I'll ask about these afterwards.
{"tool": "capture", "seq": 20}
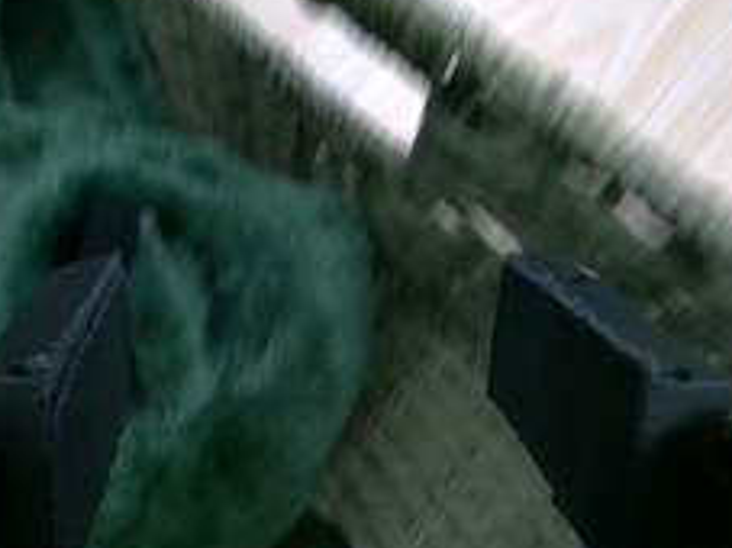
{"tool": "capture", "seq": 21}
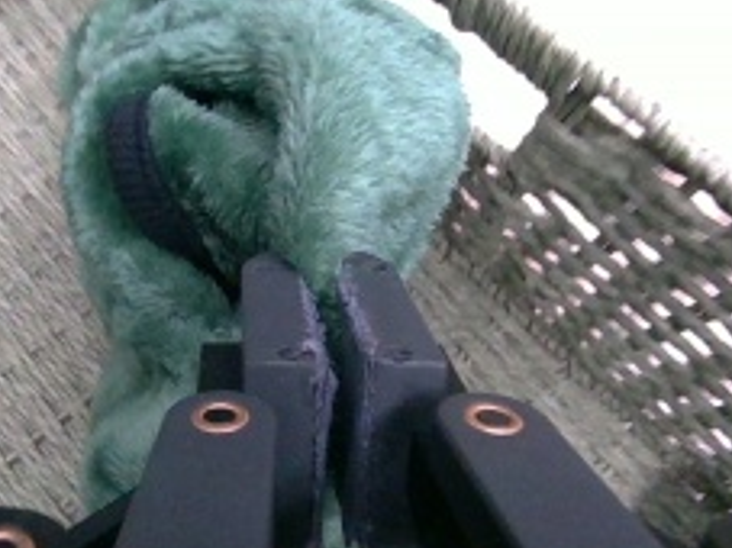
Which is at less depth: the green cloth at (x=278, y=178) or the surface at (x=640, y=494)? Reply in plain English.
Closer: the green cloth at (x=278, y=178)
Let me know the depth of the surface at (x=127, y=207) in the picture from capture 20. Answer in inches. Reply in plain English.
6.8 in.
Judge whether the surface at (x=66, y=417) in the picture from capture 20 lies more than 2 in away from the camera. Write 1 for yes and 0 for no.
1
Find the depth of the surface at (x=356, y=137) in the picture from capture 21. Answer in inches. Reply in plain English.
I'd estimate 4.8 in.
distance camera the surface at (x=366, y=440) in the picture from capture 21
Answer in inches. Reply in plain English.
The camera is 3.2 in from the surface at (x=366, y=440) in the picture from capture 21.
